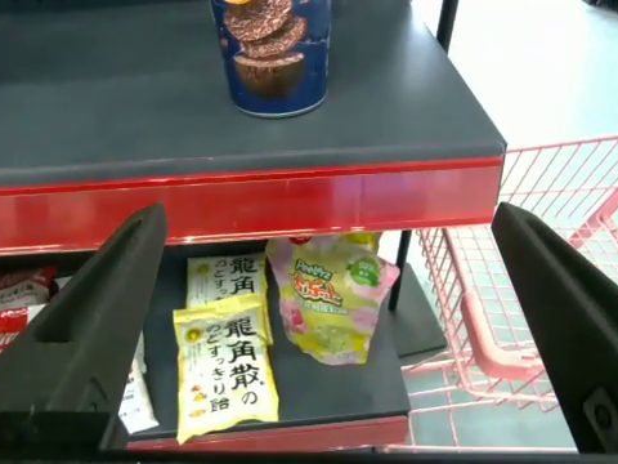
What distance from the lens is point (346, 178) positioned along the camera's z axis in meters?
0.263

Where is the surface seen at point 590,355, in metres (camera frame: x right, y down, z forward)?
(0.055, 0.024, 0.084)

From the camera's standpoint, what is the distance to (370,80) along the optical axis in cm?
30.9

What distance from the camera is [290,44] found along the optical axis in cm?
24.0

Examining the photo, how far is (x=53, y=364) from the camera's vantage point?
7.1 centimetres

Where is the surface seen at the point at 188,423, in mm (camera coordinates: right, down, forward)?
(-164, 260, 566)

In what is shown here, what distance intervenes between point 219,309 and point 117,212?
0.409m

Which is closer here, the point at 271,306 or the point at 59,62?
the point at 59,62

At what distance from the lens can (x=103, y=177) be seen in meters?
0.267

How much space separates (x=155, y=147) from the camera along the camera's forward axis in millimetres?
272

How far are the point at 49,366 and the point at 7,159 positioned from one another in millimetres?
263

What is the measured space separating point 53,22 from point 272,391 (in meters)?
0.511

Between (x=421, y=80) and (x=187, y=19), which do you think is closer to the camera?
(x=421, y=80)

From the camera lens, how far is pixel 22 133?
285mm

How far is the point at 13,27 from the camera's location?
39.7 centimetres

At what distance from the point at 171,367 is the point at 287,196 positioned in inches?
18.55

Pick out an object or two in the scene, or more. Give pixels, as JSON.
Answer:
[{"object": "pink wire cart", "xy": [607, 142]}]

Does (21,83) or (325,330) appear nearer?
(21,83)
